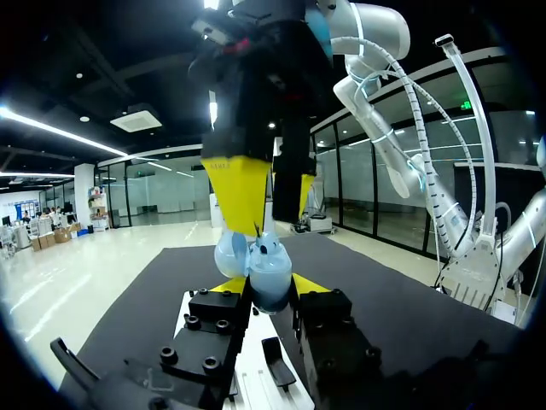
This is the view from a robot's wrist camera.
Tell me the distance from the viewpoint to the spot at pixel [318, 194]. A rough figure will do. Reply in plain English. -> Approximately 3.4 m.
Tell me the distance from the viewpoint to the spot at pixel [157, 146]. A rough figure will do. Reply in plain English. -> Approximately 4.5 m.
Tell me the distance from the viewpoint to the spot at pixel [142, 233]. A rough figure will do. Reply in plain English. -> Approximately 3.5 m.
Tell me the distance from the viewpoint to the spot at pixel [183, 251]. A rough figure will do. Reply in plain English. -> Approximately 0.6 m.
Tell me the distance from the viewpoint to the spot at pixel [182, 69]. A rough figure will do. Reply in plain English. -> Approximately 1.8 m.
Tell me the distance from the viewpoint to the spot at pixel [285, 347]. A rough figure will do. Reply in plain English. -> Approximately 0.2 m.
